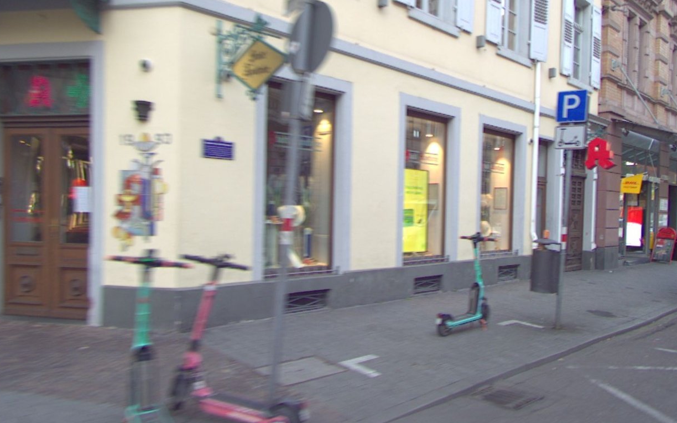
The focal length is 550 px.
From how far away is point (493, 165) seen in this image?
12.0 m

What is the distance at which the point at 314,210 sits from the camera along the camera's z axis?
28.3ft

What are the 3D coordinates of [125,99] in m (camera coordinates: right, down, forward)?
(-2.47, -1.24, 6.38)

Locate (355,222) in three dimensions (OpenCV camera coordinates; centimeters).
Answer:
(27, 15, 826)

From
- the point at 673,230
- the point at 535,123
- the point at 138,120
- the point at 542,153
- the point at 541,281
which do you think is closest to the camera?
the point at 138,120

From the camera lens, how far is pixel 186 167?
6340mm

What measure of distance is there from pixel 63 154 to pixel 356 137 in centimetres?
418

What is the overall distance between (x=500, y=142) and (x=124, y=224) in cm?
853

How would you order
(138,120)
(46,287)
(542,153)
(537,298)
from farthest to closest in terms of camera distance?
(542,153)
(537,298)
(46,287)
(138,120)

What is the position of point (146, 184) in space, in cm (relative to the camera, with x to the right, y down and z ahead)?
(-220, -30, 629)

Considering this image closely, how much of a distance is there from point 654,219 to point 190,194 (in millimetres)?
15778

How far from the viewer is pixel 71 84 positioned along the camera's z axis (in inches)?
273

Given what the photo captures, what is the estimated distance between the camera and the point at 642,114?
1620 centimetres

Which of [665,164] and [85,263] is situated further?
[665,164]

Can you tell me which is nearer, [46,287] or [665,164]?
[46,287]

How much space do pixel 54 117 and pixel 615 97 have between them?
13.8m

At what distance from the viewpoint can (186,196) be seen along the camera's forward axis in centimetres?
634

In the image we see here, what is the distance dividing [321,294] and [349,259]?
26.0 inches

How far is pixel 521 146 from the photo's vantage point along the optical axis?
11.9m

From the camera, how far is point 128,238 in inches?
252

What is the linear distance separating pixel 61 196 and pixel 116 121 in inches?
50.1

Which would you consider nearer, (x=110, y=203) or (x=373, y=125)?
(x=110, y=203)

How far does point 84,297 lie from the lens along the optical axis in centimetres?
674
